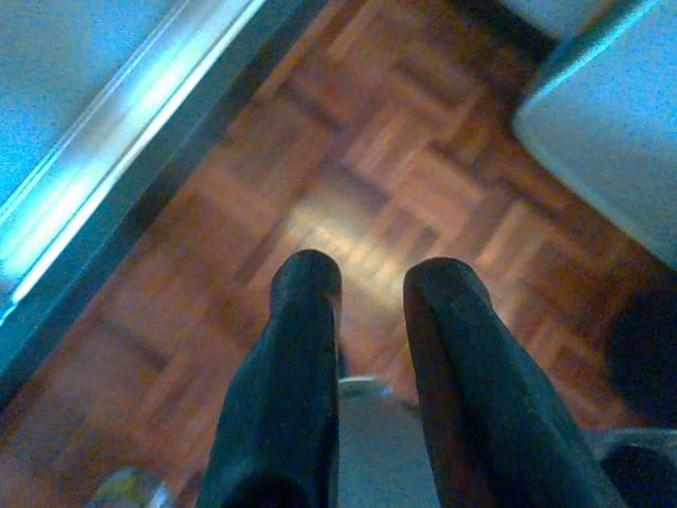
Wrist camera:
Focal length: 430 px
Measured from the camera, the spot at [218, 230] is 25.5 inches away.
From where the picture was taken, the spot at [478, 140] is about 27.7 inches away.
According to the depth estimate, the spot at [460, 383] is 2.5 inches from the camera.
